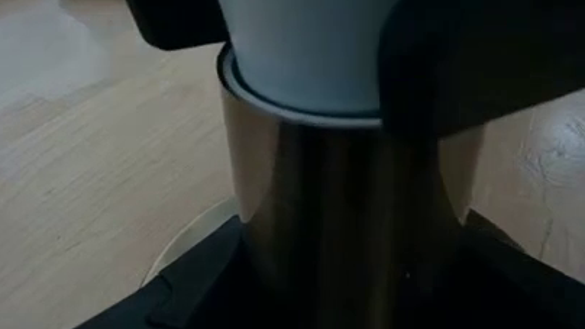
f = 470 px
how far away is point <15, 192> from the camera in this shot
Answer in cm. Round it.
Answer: approximately 14 centimeters
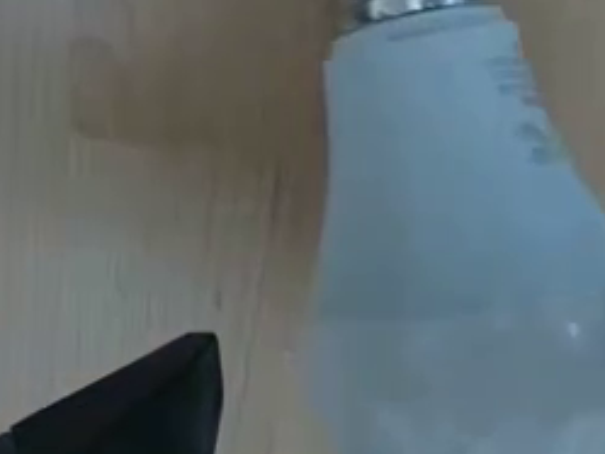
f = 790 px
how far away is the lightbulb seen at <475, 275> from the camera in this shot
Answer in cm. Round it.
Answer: approximately 11 centimeters
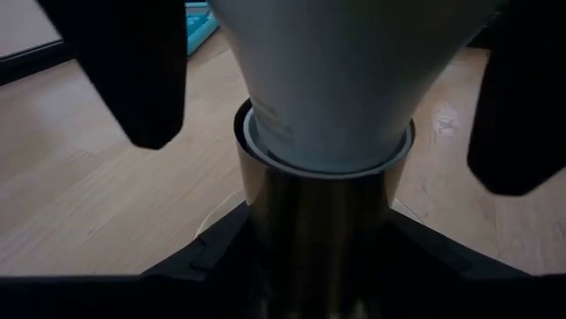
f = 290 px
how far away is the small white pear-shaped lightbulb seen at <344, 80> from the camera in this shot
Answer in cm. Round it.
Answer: approximately 5 centimeters
